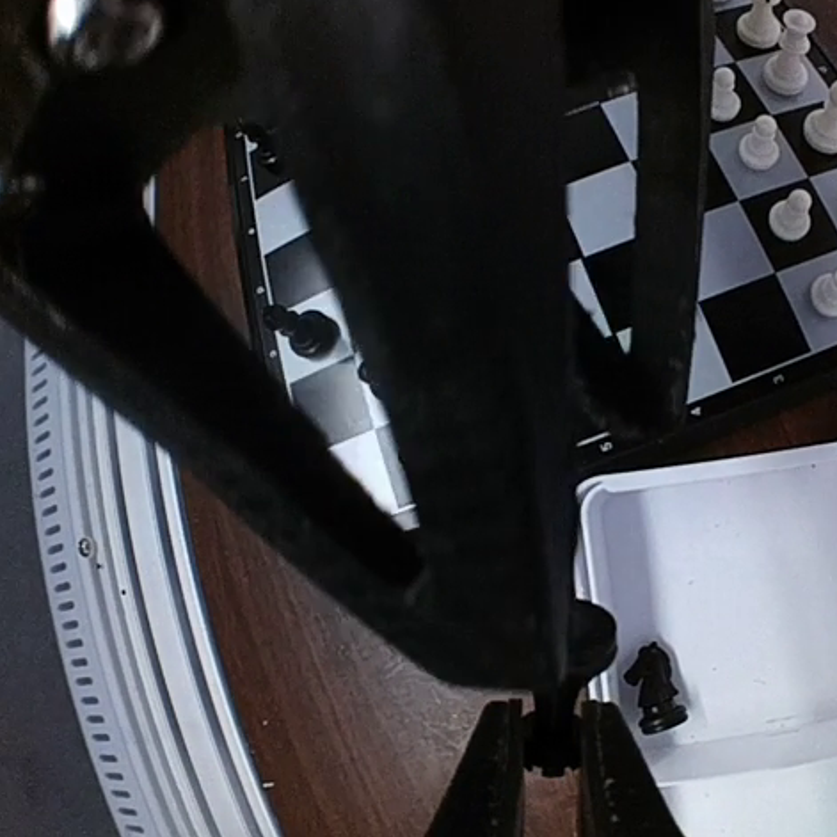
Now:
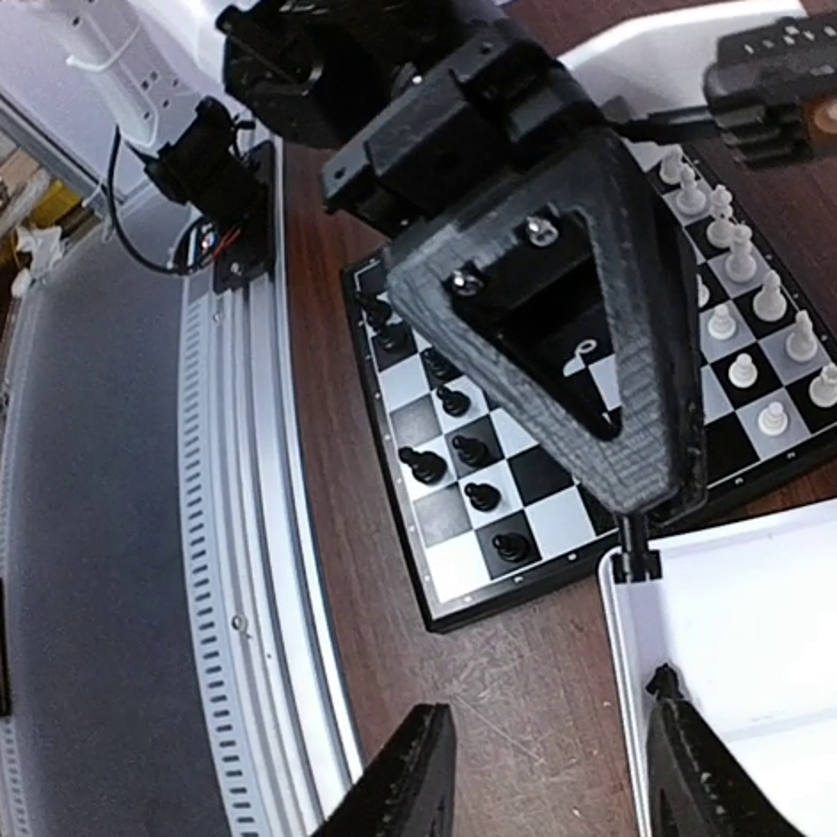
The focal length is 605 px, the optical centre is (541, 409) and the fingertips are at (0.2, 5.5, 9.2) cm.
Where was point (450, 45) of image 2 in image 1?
out of view
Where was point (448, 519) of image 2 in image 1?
[342, 412]
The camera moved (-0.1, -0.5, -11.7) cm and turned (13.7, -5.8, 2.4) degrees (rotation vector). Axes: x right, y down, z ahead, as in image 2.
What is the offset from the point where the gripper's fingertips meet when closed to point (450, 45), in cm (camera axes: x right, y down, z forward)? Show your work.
Same point in image 1: out of view, so can't triangulate
Depth by eye ≈ 16.6 cm
Right of the camera ≈ -2.9 cm
Down from the camera ≈ -11.5 cm
Offset = (right, down, depth) - fingertips = (-2.9, -11.5, 16.6) - (0.2, 5.5, 9.2) = (-3.1, -17.0, 7.4) cm
Between the fingers? no
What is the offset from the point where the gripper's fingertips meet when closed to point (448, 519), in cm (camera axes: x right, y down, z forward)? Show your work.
Same point in image 1: (342, 412)
Lens distortion: small
Corrected for the turn = (342, 412) rotated by (-13.7, 5.8, -2.4) degrees = (406, 565)
Disparity in y = 565 - 519 = 46 px
Pixels from centre = 565 - 409 = 156 px
Depth = (focal length * move down - pixels from centre * move ahead) / disparity = (605 * (-0.5) - 156 * (-11.7)) / 46 = (-302.5 - (-1825.2)) / 46 = 1522.7 / 46 = 33.1 cm
Right of the camera ≈ -5.2 cm
Down from the camera ≈ 6.2 cm
Offset = (right, down, depth) - fingertips = (-5.2, 6.2, 33.1) - (0.2, 5.5, 9.2) = (-5.4, 0.7, 23.9) cm
Between the fingers? no
